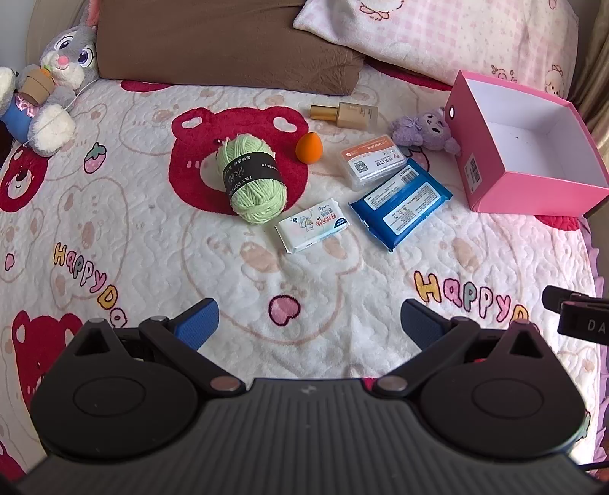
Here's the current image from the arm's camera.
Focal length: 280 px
Q1. distance camera the small white tissue pack @ [312, 229]
Answer in millimetres. Tell me briefly.
A1. The depth is 349mm.

Q2. From the camera's point of view, is the gold cap @ [324, 113] more than 200mm away?
A2. Yes.

Q3. Is the green yarn ball @ [251, 178] located more distant from the camera compared to the brown pillow @ [225, 41]?
A3. No.

Q4. The purple plush @ [424, 131] is how far from the camera (millimetres)? Tell me briefly.
A4. Roughly 390mm from the viewpoint.

Q5. Tell me how far into the scene the pink checked pillow @ [437, 34] sits, measured from the camera. Answer in millimetres. Tell me briefly.
A5. I'd estimate 379mm.

Q6. Need depth of the blue wipes pack @ [400, 203] from the camera. Answer in millimetres. Tell me briefly.
A6. Around 362mm.

Q7. Could you tell me how far apart the green yarn ball @ [251, 178] and the point at [136, 214] really are (millimetres)? Tell me briefly.
A7. They're about 208mm apart.

